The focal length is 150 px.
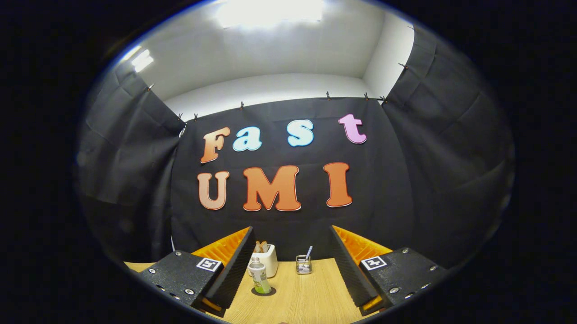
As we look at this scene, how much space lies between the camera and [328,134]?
953mm

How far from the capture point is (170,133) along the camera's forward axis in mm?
1137

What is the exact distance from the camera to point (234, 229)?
2.622ft

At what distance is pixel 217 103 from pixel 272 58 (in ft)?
3.916

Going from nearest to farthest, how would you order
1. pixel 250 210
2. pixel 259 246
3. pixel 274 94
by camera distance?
1. pixel 259 246
2. pixel 250 210
3. pixel 274 94

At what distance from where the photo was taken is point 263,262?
491 millimetres

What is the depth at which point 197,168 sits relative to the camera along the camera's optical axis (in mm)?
1028

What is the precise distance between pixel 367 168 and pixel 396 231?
0.510 metres

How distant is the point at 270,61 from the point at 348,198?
243.3 centimetres

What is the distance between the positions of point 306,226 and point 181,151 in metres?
1.340

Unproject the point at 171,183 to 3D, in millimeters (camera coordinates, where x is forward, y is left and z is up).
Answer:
(1000, 1096, -167)

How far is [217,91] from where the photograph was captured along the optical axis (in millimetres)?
1920

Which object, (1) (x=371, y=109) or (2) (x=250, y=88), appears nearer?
(1) (x=371, y=109)

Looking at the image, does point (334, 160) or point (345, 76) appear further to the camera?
point (345, 76)

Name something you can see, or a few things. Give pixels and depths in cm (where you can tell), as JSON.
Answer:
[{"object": "white holder", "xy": [269, 261], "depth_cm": 50.4}, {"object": "dark round coaster", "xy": [272, 292]}, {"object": "small clear cup", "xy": [303, 264]}, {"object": "light wooden table", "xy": [311, 299]}]

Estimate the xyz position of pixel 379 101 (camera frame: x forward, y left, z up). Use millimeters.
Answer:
(1135, -861, 746)

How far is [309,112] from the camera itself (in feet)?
3.502

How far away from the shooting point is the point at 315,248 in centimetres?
69.8
